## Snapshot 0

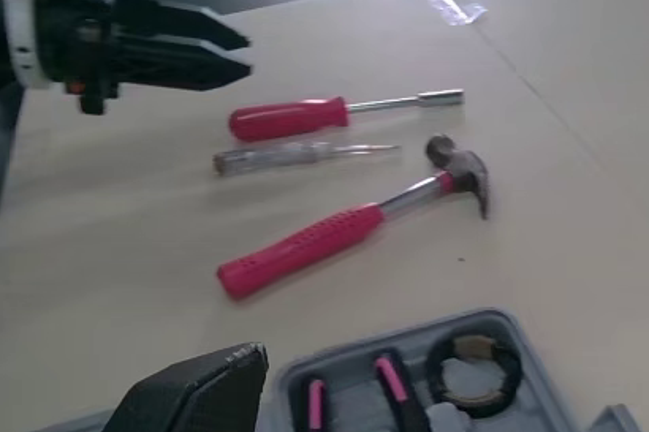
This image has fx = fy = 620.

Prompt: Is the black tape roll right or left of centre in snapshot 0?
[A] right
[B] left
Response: [A]

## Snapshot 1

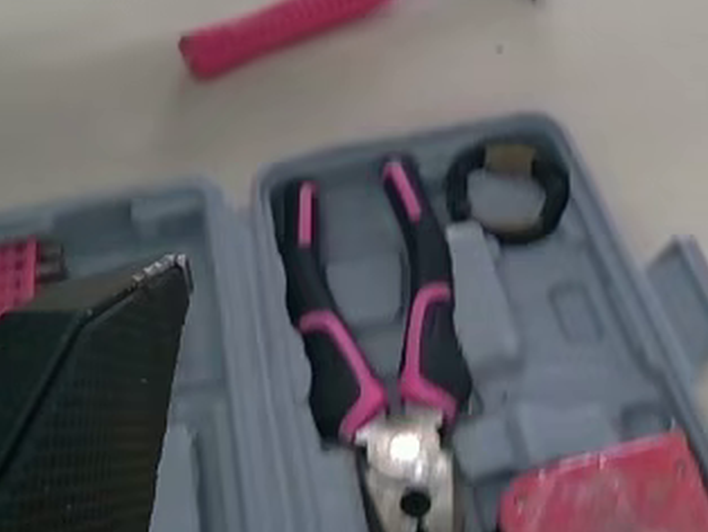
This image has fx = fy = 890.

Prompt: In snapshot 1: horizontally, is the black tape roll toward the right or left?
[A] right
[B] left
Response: [A]

